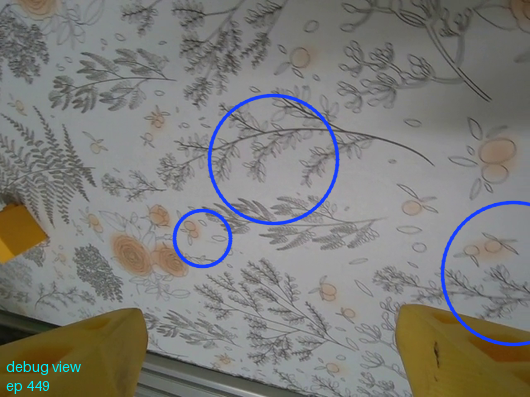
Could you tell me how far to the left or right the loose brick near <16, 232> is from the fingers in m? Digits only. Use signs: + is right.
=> -0.22
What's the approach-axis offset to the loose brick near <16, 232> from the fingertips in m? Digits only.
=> 0.18
